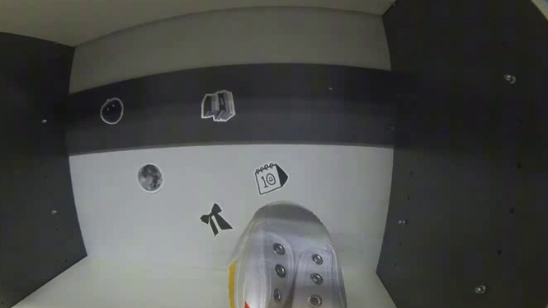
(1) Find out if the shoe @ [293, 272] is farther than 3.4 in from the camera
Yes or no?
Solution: Yes.
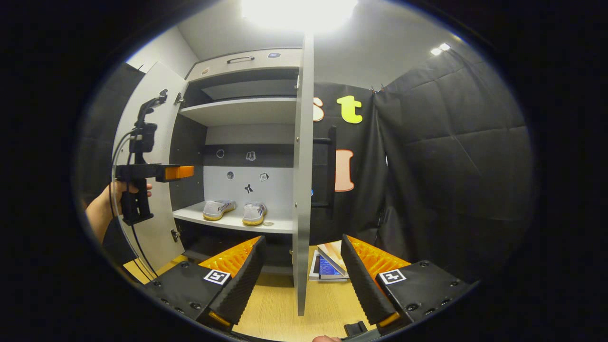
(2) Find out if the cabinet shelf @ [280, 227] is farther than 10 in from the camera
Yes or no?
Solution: Yes.
